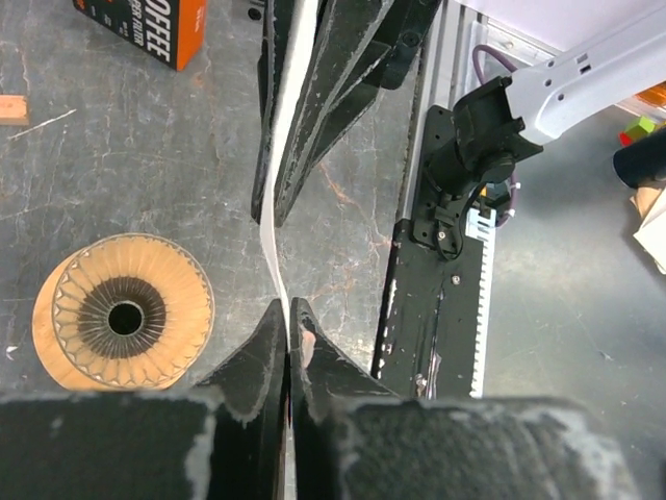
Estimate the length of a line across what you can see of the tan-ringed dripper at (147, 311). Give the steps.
Physical size ~ 12.5 cm
Edges: (32, 311), (213, 311)
Apparent size = 213 - 32 = 181 px
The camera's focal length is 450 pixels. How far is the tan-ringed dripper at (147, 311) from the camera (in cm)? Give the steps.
Distance = focal length * physical size / apparent size = 450 * 12.5 / 181 = 31.1 cm
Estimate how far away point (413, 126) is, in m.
0.59
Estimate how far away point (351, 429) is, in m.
0.03
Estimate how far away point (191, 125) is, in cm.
49.2
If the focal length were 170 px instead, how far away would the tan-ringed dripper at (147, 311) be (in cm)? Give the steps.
Distance = focal length * physical size / apparent size = 170 * 12.5 / 181 = 11.7 cm
